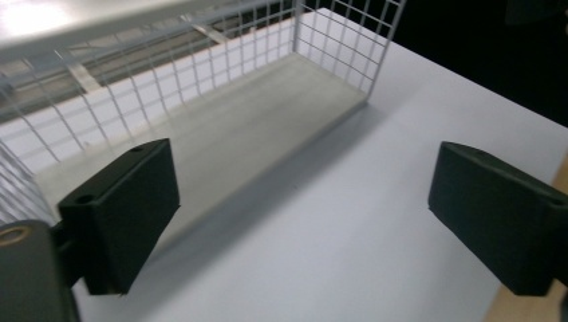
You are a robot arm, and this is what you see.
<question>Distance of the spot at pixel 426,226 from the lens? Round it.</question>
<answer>31 cm</answer>
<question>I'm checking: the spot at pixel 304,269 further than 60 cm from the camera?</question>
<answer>nope</answer>
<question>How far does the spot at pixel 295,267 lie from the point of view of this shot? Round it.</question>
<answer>27 cm</answer>
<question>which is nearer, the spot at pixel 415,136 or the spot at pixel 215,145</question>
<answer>the spot at pixel 215,145</answer>
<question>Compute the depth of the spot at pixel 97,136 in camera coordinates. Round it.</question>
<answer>34 cm</answer>
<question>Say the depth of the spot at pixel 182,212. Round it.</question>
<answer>28 cm</answer>
